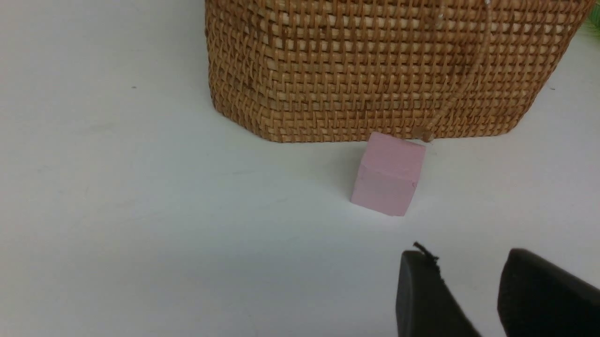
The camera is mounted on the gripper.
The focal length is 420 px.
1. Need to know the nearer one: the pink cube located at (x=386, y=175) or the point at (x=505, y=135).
the pink cube located at (x=386, y=175)
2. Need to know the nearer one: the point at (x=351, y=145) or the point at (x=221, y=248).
the point at (x=221, y=248)
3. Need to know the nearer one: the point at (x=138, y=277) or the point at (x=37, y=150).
the point at (x=138, y=277)
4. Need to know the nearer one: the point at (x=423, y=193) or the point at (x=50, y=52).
the point at (x=423, y=193)
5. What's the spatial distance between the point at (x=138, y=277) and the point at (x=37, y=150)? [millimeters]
roughly 124 mm
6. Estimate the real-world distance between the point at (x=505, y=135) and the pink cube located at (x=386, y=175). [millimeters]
roughly 146 mm
